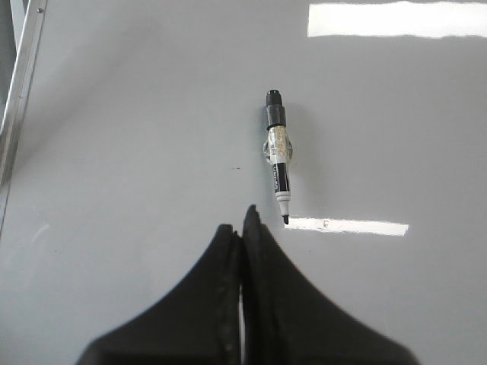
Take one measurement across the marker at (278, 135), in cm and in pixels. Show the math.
True size ≈ 11.5 cm
Edge pixels: (278, 90), (278, 201)
Size in the image = 201 − 90 = 111 px
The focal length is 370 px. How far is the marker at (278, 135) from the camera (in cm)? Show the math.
Distance from the camera = focal length × true size / size in the image = 370 × 11.5 / 111 = 38.3 cm
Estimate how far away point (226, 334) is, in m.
0.063
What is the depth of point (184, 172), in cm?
38.9
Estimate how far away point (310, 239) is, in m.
0.368
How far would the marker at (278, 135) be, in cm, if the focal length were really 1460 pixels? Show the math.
Distance from the camera = focal length × true size / size in the image = 1460 × 11.5 / 111 = 151.3 cm
